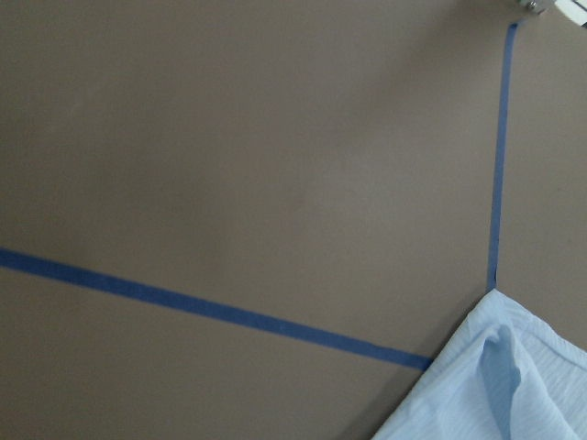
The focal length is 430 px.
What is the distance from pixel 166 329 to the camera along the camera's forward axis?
244 millimetres

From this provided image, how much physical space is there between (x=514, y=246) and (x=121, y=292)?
12.03 inches

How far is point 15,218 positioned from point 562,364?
39.9 cm

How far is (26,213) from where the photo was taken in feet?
0.762

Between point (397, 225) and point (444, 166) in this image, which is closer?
point (397, 225)

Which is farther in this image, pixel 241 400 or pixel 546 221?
pixel 546 221

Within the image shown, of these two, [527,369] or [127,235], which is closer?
[127,235]

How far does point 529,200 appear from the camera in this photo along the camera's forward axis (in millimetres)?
376

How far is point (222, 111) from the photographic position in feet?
0.943

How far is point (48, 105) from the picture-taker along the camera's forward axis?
24.9 centimetres

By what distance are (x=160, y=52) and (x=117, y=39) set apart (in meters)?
0.027

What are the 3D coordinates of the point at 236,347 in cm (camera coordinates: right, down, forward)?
(-3.5, 7.5, 25.6)

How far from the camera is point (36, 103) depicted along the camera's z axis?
247 mm

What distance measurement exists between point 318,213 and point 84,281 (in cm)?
15.1

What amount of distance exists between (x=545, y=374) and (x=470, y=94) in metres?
0.239

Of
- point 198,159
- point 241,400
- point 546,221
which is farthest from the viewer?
point 546,221

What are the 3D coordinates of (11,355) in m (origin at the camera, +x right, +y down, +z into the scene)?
(-0.144, 0.068, 0.216)

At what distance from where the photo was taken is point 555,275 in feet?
1.206

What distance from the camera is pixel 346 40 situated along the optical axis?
340 millimetres

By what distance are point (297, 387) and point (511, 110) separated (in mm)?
311

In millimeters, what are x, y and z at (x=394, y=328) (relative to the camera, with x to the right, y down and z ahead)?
(70, 74, 297)

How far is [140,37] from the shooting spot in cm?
27.8

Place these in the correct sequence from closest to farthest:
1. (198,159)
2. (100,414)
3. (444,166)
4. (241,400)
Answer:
(100,414), (241,400), (198,159), (444,166)
